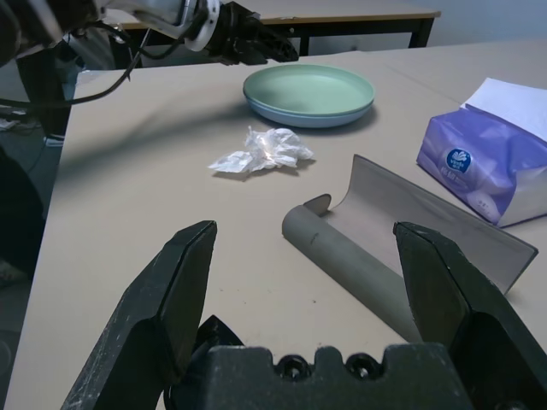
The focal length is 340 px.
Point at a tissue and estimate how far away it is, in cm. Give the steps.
Position in the image: (272, 149)
Opposite edges: (257, 131), (262, 168)
Size in the image = √((262 - 257)² + (168 - 131)²) = 37 px
Actual size ≈ 4.0 cm
Distance from the camera = focal length · actual size / size in the image = 340 · 4.0 / 37 = 36.8 cm
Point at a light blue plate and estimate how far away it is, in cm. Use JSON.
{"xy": [306, 96], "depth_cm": 51.3}
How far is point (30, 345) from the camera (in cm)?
19.7
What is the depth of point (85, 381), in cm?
6.2
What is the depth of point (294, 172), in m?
0.36
